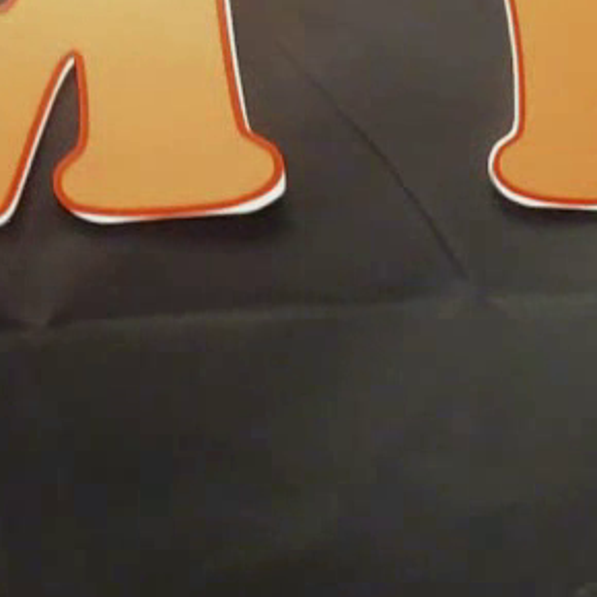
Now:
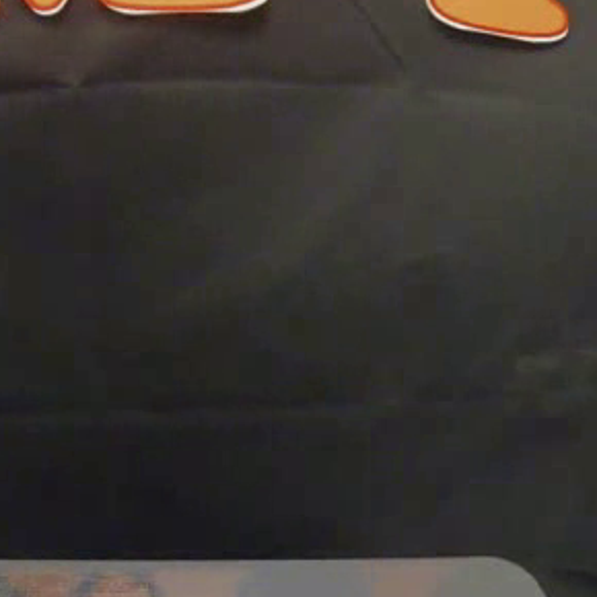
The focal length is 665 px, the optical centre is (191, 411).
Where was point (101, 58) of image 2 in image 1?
[71, 286]
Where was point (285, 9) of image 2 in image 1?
[306, 198]
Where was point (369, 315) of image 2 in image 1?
[416, 573]
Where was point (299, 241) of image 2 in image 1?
[334, 503]
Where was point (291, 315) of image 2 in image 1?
[325, 583]
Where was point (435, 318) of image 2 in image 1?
[491, 564]
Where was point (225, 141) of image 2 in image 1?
[238, 389]
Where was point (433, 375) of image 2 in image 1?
out of view
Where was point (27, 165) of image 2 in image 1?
out of view
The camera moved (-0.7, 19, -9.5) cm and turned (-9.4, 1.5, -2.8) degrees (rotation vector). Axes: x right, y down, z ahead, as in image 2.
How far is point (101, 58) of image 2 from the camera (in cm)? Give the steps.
In image 1: (71, 286)
Lens distortion: too large to triangulate
Estimated depth: about 52.0 cm
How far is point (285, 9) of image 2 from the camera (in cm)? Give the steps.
In image 1: (306, 198)
Lens distortion: too large to triangulate
Estimated depth: about 49.4 cm
